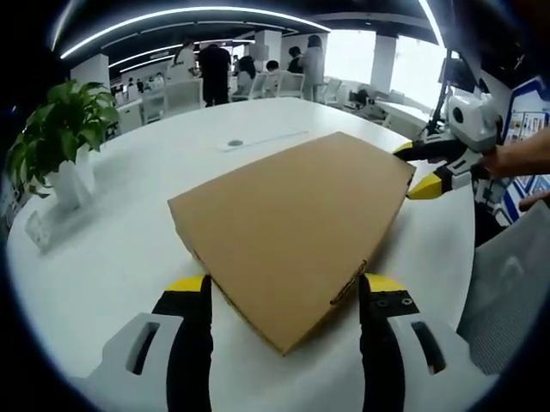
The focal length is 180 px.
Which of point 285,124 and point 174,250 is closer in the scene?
point 174,250

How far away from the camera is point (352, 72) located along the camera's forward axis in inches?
149.71

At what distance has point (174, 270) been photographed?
18.3cm

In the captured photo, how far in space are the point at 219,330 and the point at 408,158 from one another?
1.131ft

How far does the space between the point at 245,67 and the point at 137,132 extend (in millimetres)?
2185

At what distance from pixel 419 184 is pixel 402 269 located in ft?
0.38

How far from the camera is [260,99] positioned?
964mm

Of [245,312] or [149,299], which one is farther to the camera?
[149,299]

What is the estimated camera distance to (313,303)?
0.09 metres

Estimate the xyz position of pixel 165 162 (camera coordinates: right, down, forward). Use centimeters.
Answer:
(-29.0, -8.9, 37.7)

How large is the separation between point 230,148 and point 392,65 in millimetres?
5023

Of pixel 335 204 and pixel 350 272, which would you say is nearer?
pixel 350 272

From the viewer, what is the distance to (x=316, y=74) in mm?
2418

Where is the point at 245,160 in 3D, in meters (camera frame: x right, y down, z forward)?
(-0.081, -0.083, 0.386)

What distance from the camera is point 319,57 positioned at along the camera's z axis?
2.25 metres

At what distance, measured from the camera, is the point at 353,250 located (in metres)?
0.12

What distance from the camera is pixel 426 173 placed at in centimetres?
41.5
